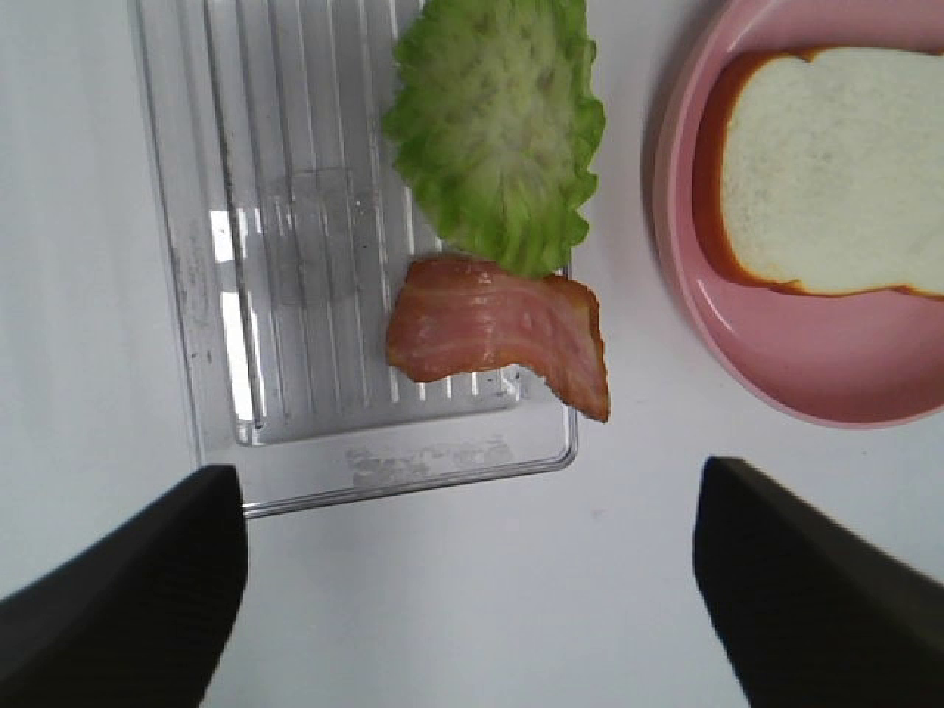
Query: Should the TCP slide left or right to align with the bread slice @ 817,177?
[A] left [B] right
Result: B
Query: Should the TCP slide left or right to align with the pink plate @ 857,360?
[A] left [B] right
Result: B
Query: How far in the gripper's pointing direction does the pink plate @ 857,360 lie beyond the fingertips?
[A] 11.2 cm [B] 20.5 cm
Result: B
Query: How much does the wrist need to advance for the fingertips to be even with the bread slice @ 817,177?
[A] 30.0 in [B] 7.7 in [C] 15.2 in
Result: B
